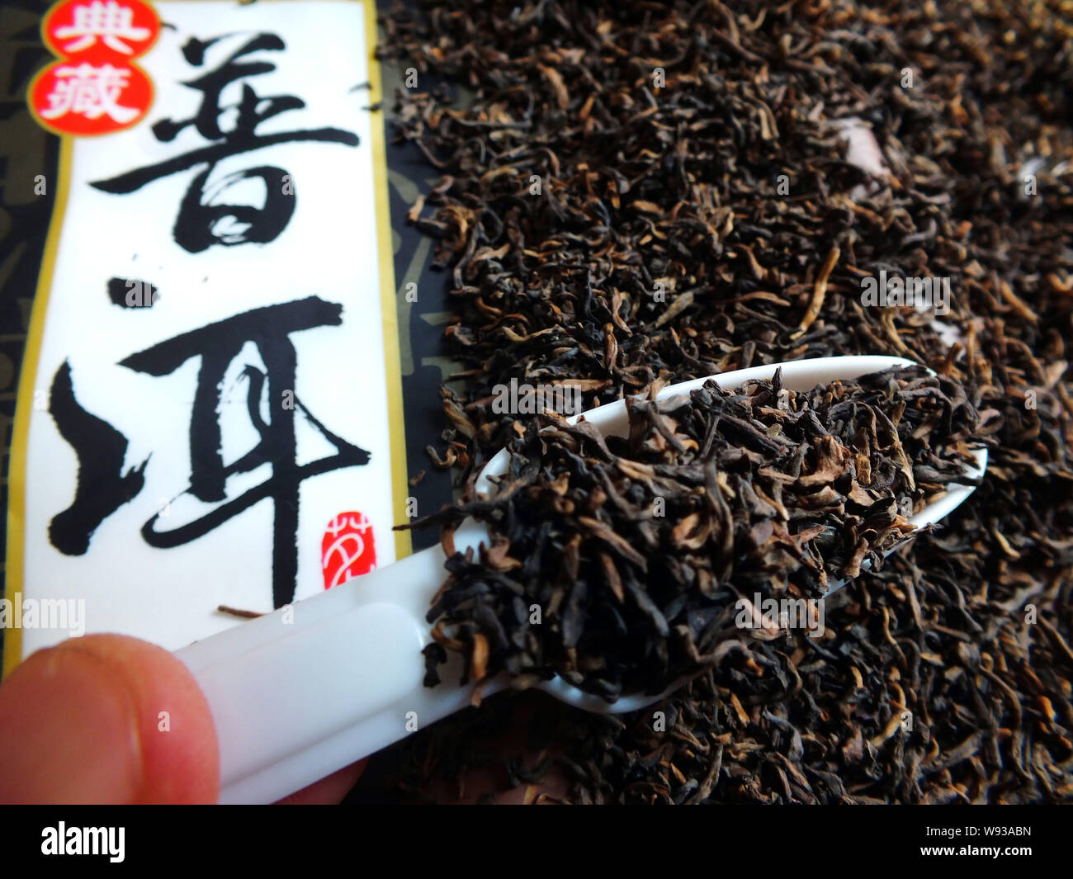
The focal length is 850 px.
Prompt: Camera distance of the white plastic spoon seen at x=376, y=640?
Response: 0.079 metres.

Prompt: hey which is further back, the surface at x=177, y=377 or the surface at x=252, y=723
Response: The surface at x=177, y=377.

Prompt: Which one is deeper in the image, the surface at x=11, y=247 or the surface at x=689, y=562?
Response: The surface at x=11, y=247.

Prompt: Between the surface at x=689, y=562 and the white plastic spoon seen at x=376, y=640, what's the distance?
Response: 0.030 metres.

